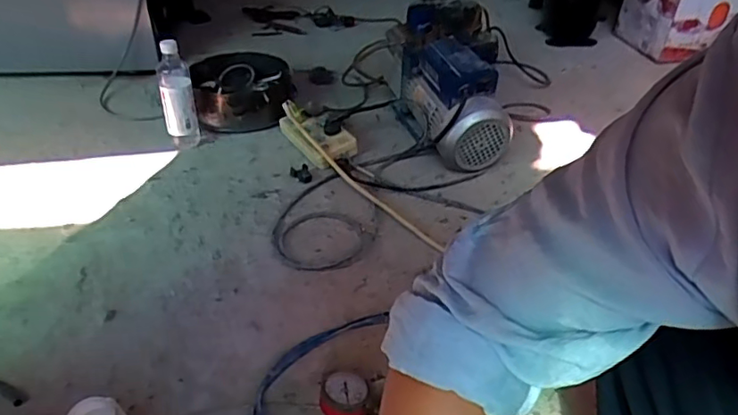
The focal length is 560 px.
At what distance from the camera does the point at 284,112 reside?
1.208 metres

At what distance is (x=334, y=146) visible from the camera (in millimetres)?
1125

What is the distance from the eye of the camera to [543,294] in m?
0.310

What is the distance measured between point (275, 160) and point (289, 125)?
8.6cm

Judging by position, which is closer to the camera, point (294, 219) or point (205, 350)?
point (205, 350)

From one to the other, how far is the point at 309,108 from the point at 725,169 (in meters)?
1.043

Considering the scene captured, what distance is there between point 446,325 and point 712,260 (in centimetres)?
16.7

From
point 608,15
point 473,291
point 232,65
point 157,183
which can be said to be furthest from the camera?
point 608,15

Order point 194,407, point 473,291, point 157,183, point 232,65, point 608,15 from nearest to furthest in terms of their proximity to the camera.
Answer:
point 473,291 < point 194,407 < point 157,183 < point 232,65 < point 608,15

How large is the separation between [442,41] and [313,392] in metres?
0.737

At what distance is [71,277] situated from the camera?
86.9 centimetres

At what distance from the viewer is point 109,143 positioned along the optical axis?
1.182 meters

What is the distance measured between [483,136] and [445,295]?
739 millimetres

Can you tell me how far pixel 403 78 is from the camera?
3.898 ft

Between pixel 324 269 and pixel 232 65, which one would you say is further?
pixel 232 65

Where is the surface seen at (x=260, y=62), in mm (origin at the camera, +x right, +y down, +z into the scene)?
(-258, -342, 1326)

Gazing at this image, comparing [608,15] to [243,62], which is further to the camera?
[608,15]

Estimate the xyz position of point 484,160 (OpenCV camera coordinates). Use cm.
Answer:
(22.5, -9.3, 110.9)

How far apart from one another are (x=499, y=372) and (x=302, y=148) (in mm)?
850

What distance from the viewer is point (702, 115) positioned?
0.225 metres

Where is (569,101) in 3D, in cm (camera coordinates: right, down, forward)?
(47.5, -25.1, 134.8)

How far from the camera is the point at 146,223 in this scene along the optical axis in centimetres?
96.9

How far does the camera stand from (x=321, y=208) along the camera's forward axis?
102.8cm
